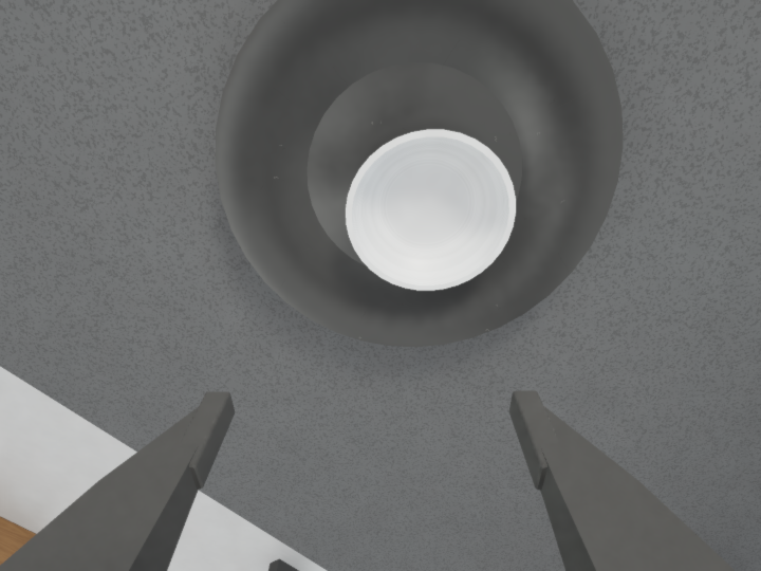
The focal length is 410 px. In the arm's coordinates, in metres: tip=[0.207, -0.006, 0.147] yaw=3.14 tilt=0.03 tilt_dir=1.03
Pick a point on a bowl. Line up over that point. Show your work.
Bowl: pixel (430, 209)
Spot straight below the gripper: (380, 259)
Error right in the image ≈ 0.027 m
Error up in the image ≈ 0.023 m
Image right, in the arm's axes = (cos(yaw), sin(yaw)) = (cos(3.14), sin(3.14)) = (-1.000, 0.002)
Image up, in the arm's axes = (-sin(yaw), cos(yaw)) = (-0.002, -1.000)
Move = error right × image right + error up × image up = 0.027 × (-1.000, 0.002) + 0.023 × (-0.002, -1.000) = (-0.027, -0.023) m
Target = tip + move = (0.207, -0.006) + (-0.027, -0.023) = (0.180, -0.029) m
Distance to move = √((-0.027)² + (-0.023)²) = 0.035 m
Lined up before moving (within 0.02 m)? 0.035 ≥ 0.02, so no
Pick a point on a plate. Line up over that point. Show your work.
Plate: pixel (386, 88)
Spot straight below the gripper: (380, 259)
Error right in the image ≈ 0.004 m
Error up in the image ≈ 0.081 m
Image right, in the arm's axes = (cos(yaw), sin(yaw)) = (cos(3.14), sin(3.14)) = (-1.000, 0.002)
Image up, in the arm's axes = (-sin(yaw), cos(yaw)) = (-0.002, -1.000)
Move = error right × image right + error up × image up = 0.004 × (-1.000, 0.002) + 0.081 × (-0.002, -1.000) = (-0.004, -0.081) m
Target = tip + move = (0.207, -0.006) + (-0.004, -0.081) = (0.203, -0.087) m
Distance to move = √((-0.004)² + (-0.081)²) = 0.081 m
Lined up before moving (within 0.02 m)? 0.081 ≥ 0.02, so no
